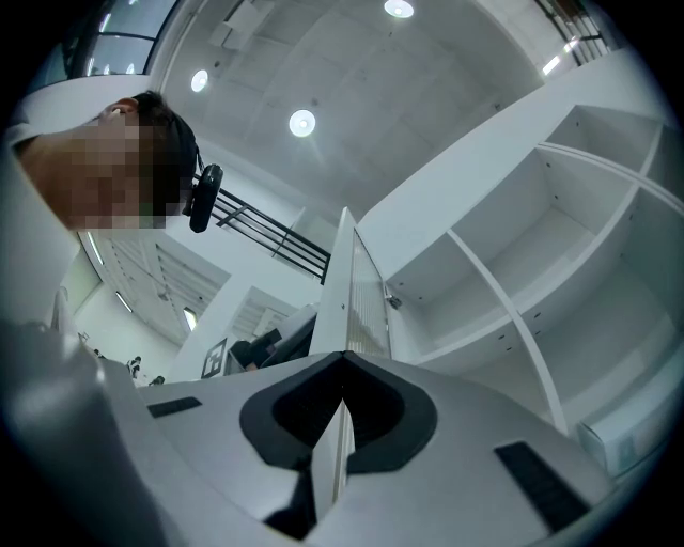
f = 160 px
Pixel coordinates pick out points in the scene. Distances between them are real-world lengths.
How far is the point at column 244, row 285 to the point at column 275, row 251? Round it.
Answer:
~0.8m
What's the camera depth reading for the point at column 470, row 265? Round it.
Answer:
~0.5m
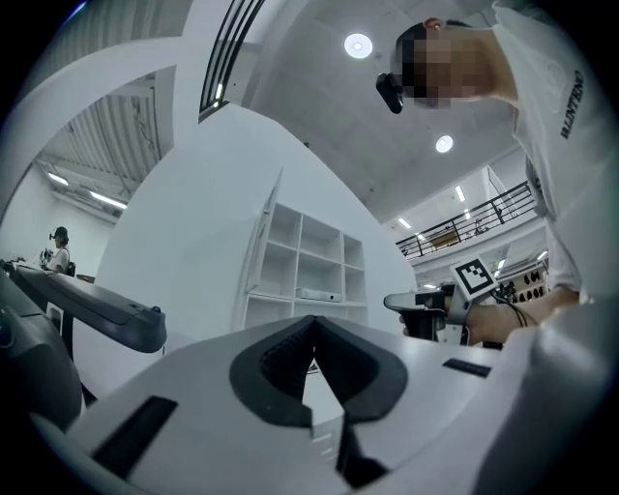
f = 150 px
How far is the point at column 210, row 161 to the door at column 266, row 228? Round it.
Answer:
~1.2m
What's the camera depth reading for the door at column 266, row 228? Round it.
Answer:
~0.6m
